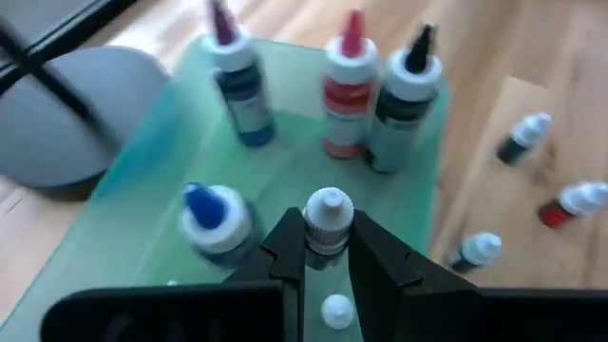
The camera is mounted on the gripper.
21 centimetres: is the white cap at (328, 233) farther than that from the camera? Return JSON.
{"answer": false}
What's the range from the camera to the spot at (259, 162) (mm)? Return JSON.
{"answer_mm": 259}
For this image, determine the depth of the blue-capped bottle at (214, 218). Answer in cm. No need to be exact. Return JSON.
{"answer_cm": 15}
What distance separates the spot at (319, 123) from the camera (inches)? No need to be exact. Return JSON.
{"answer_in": 11}
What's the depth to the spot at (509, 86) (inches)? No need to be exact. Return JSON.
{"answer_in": 11}
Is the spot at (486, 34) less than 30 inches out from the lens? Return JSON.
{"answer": true}
